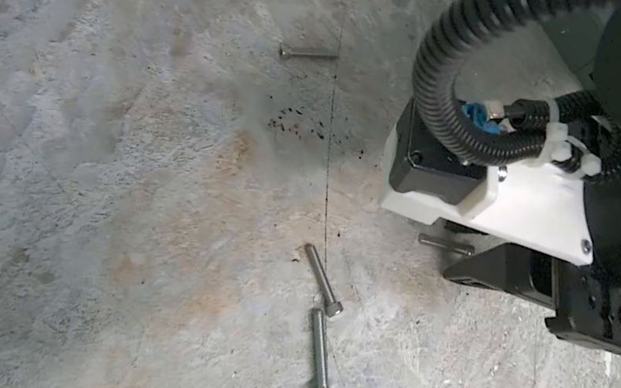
- Please compare pixel (297, 62) and pixel (483, 274) and say which is nearer to the camera.
- pixel (483, 274)
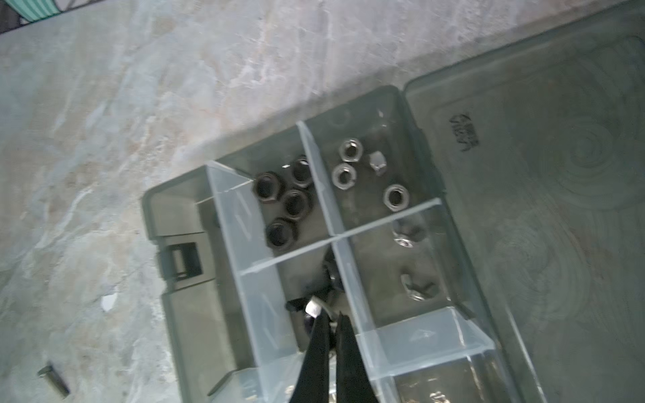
- Please compare pixel (284, 341) and pixel (308, 101) and say which is nearer to the camera.
- pixel (284, 341)
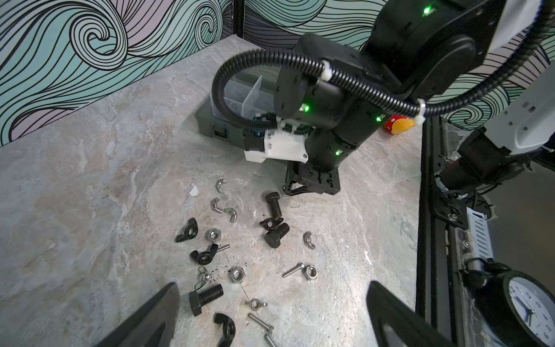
- Please compare pixel (222, 126) and pixel (475, 33) and say which is nearer to the camera.
- pixel (475, 33)
